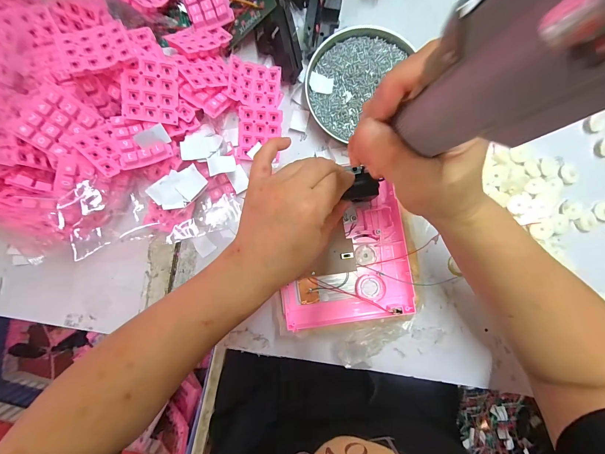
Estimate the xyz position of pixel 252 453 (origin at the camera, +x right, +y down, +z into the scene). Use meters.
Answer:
(-0.057, 0.254, 0.315)

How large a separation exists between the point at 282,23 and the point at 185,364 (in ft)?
1.141

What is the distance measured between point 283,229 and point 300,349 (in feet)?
0.595

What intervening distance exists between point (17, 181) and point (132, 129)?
11.2 cm

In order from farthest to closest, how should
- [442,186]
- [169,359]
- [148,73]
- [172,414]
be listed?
[172,414] > [148,73] > [169,359] > [442,186]

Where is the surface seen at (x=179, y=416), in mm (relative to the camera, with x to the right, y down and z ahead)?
(-358, 551, 815)

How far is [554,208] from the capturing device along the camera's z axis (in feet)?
1.082

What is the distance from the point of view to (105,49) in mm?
256

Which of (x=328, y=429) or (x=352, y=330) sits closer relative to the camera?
(x=352, y=330)

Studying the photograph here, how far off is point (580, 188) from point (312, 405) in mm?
429

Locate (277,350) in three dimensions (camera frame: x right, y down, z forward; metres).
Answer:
(-0.029, 0.146, 0.330)

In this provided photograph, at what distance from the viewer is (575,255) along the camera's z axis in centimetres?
32.9

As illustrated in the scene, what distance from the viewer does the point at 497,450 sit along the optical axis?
57.2 centimetres

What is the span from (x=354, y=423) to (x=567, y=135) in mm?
450

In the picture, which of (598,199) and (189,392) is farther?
(189,392)

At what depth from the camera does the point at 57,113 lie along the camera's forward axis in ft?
0.849

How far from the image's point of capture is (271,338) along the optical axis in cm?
33.1

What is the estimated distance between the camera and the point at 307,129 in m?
0.337

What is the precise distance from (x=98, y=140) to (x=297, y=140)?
0.671 ft

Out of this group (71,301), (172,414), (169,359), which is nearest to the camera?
(169,359)

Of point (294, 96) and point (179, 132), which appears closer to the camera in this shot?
point (179, 132)

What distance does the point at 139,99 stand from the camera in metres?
0.274

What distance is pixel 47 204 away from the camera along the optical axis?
0.261 meters
